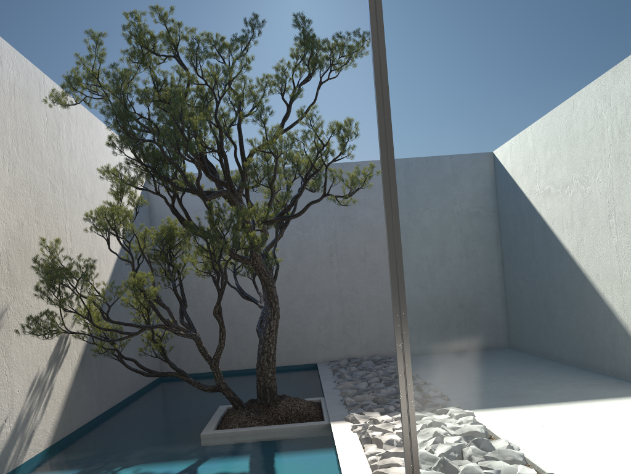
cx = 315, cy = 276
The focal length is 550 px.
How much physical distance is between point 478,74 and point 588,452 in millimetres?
1241

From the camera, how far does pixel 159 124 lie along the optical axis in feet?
14.8

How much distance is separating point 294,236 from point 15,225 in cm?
412

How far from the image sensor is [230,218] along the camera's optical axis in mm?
4111

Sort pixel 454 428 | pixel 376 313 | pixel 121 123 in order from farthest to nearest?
pixel 376 313
pixel 121 123
pixel 454 428

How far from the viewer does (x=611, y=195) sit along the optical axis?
1.74 m

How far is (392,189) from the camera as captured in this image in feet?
5.59

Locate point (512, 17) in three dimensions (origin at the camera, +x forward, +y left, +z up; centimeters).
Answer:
(174, -63, 83)

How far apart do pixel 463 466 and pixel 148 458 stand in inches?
108

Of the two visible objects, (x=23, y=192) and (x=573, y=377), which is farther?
(x=23, y=192)

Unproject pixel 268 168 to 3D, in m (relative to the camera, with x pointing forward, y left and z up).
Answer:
(3.70, 0.32, 0.73)

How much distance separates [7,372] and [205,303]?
3.93 m

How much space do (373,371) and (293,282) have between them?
1.90 meters

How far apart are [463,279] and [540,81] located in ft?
2.23

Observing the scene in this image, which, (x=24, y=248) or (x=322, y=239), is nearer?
(x=24, y=248)

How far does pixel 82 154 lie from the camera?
207 inches

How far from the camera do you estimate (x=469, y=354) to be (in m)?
1.71

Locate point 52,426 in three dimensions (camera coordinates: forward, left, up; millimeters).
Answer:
(4205, 2033, -1157)

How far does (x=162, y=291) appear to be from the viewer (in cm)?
751

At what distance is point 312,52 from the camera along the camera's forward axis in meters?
4.00

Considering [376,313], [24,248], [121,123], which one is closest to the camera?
[121,123]

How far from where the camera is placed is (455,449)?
1.70m

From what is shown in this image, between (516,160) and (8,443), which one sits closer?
(516,160)
